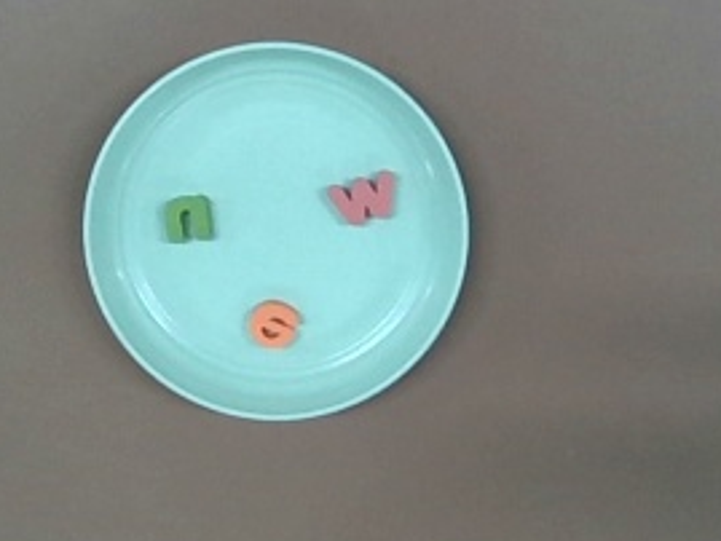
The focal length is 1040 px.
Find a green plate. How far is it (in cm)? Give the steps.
Position in the image: (274, 119)
Edge pixels: (84, 233), (470, 233)
Apparent span = 470 - 84 = 386 px
Physical span ≈ 20.0 cm
Depth = focal length × physical span / apparent span = 1040 × 20.0 / 386 = 53.9 cm
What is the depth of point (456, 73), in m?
0.547
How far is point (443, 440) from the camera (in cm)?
57.7
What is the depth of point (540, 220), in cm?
55.8
